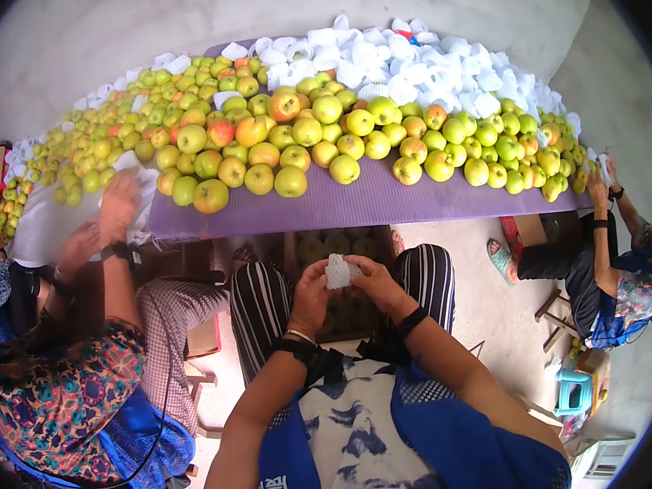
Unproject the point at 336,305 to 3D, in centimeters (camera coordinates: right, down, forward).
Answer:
(3.6, 19.9, 80.4)

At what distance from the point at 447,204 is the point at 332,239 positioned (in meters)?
0.407

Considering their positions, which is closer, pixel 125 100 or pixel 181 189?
pixel 181 189

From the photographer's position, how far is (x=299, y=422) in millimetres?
214

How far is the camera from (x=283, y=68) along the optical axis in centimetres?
55.5

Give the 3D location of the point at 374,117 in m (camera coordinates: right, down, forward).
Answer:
(0.109, -0.275, 0.489)

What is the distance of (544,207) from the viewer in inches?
21.29

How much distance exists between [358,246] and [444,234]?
0.438 metres

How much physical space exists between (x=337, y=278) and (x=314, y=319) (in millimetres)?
82

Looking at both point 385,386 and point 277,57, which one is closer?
point 385,386

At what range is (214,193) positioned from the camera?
446 mm

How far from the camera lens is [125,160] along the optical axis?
42.3cm

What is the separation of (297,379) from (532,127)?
891mm

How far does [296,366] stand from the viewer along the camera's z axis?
14.18 inches

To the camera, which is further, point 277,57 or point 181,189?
point 277,57

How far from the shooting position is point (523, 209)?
0.536 m

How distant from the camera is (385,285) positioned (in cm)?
43.4

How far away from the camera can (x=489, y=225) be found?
1.025 meters

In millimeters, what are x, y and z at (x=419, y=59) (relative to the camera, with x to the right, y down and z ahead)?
(288, -545, 551)

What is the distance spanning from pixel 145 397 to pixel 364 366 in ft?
1.520

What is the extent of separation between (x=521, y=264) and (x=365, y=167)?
84.2 cm

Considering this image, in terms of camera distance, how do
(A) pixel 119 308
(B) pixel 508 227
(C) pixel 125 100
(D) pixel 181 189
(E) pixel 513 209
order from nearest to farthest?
(A) pixel 119 308 → (D) pixel 181 189 → (E) pixel 513 209 → (C) pixel 125 100 → (B) pixel 508 227

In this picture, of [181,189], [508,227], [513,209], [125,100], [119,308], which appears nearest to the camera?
[119,308]
